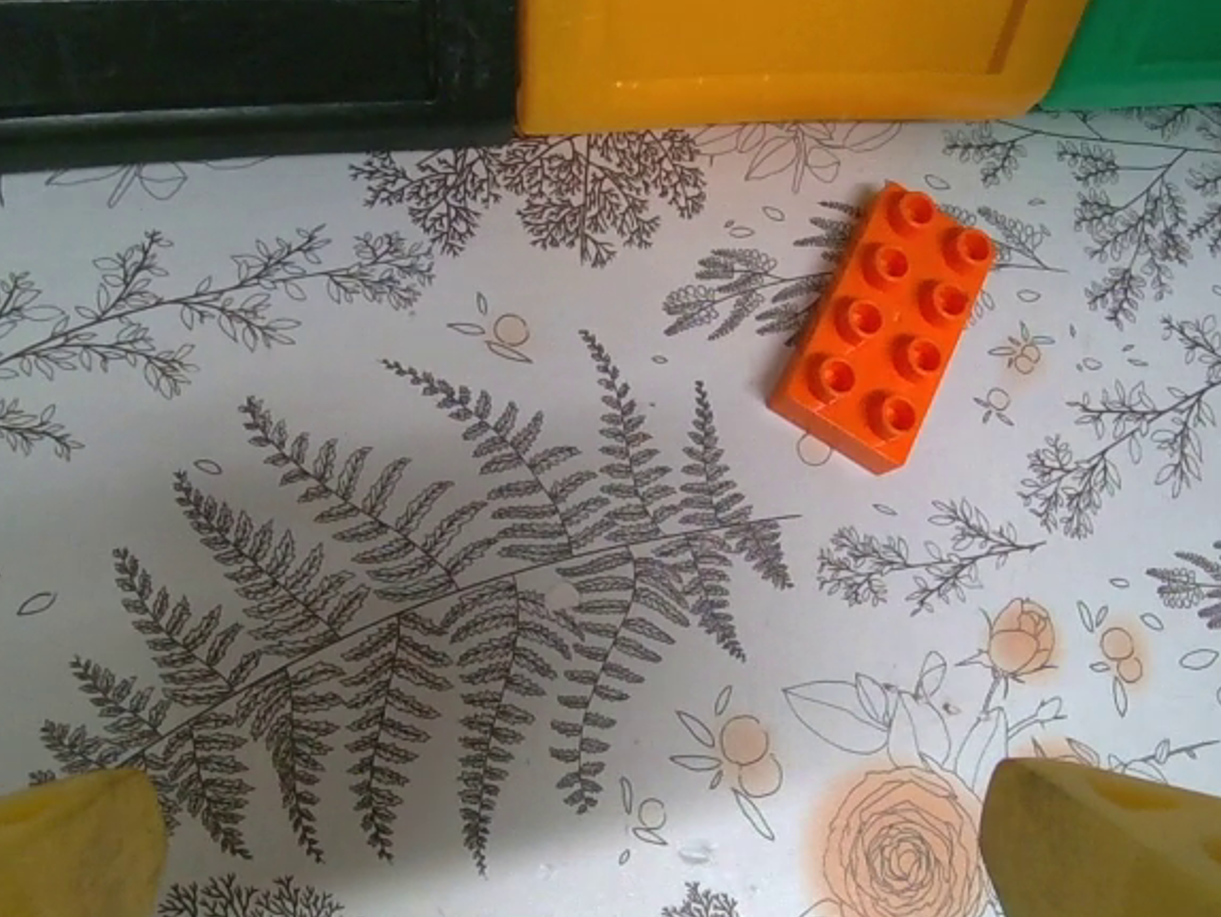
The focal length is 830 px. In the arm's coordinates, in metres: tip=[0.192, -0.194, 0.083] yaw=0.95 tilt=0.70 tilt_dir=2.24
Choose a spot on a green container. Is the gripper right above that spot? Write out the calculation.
Green container: at (1151, 45)
Where the gripper would land: (487, 753)
Error right in the image ≈ 0.139 m
Error up in the image ≈ 0.147 m
Image right, in the arm's axes = (cos(yaw), sin(yaw)) = (cos(0.95), sin(0.95)) = (0.582, 0.813)
Image up, in the arm's axes = (-sin(yaw), cos(yaw)) = (-0.813, 0.582)
Move = error right * image right + error up * image up = 0.139 * (0.582, 0.813) + 0.147 * (-0.813, 0.582) = (-0.039, 0.199) m
New position = tip + move = (0.192, -0.194) + (-0.039, 0.199) = (0.153, 0.005) m
Length of the move = sqrt((-0.039)^2 + 0.199^2) = 0.203 m
Lined up (within 0.02 m)? 0.203 >= 0.02, so no
